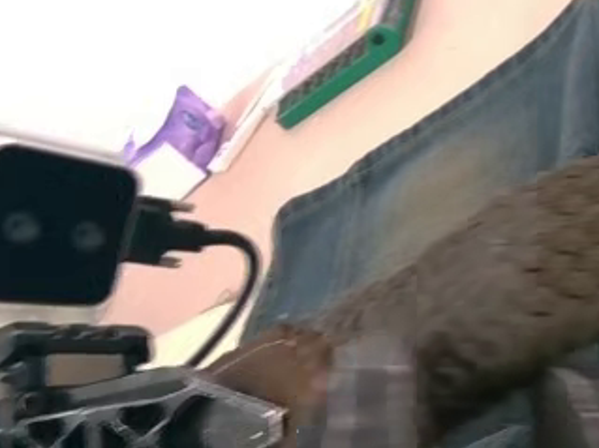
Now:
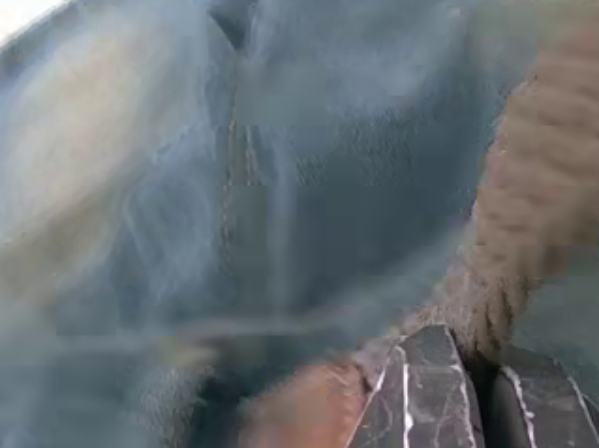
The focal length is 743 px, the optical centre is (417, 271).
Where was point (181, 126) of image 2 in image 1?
hidden
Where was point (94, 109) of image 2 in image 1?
[450, 224]
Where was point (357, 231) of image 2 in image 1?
out of view
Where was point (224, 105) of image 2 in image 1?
hidden
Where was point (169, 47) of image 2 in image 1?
[520, 174]
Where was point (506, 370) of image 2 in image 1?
on the gripper
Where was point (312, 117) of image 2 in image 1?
out of view
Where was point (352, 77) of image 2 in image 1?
out of view
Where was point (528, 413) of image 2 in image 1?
on the gripper
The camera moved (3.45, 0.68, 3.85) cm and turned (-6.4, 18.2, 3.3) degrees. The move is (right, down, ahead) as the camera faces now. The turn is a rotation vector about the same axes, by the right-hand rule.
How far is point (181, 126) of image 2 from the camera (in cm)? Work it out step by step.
Match in image 1: hidden, so can't triangulate
Depth ≈ 25.9 cm
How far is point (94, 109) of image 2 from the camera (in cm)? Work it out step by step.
Match in image 1: (450, 224)
Lens distortion: small
With the camera's turn undone = (450, 224) rotated by (6.4, -18.2, -3.3) degrees = (202, 141)
Shift in x = 202 - 94 = 108 px
Pixels from centre = 202 - 417 = -215 px
Depth = (focal length × move right - pixels from centre × move ahead) / shift = (743 × 3.45 - (-215) × 3.85) / 108 = (2563.35 - (-827.75)) / 108 = 3391.1 / 108 = 31.4 cm
